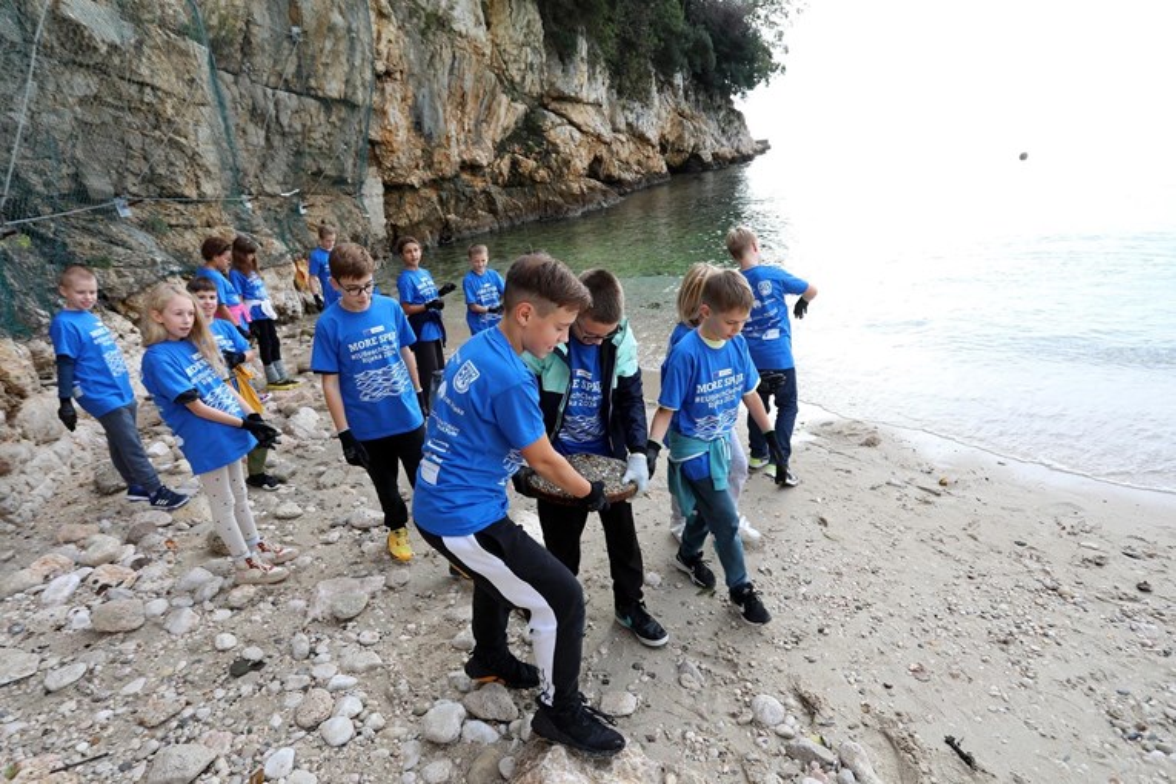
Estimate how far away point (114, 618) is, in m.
2.949
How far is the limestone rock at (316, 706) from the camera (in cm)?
245.7
